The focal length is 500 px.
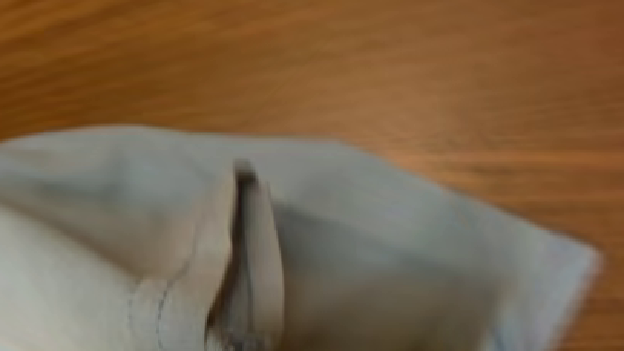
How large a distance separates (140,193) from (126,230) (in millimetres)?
21

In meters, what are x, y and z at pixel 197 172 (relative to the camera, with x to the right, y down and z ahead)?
(-0.059, -0.002, 0.247)

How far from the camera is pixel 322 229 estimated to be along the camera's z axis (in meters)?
0.238

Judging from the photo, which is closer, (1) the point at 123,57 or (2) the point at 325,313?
(2) the point at 325,313

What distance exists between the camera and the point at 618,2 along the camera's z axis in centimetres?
24.4

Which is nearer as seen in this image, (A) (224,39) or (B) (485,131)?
(B) (485,131)

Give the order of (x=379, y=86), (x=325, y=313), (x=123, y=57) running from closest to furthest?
(x=325, y=313)
(x=379, y=86)
(x=123, y=57)

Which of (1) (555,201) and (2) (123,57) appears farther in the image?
(2) (123,57)

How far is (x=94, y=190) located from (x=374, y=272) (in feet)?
0.469

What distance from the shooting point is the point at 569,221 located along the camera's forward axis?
232 millimetres

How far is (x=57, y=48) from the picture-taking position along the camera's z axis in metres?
0.278

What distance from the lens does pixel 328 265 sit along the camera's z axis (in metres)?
0.233

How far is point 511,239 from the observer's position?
0.233 metres

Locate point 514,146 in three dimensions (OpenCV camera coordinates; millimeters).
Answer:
(89, -12, 240)

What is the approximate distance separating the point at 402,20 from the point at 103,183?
0.168m

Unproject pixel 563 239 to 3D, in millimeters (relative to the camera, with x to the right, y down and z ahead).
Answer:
(107, 28, 231)

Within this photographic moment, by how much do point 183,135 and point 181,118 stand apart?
10mm

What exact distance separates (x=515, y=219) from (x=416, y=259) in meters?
0.046

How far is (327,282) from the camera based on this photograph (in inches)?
9.08

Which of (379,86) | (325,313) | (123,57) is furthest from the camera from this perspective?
(123,57)

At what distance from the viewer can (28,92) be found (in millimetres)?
277

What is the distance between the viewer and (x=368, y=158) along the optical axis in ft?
0.807

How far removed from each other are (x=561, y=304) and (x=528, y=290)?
0.55 inches
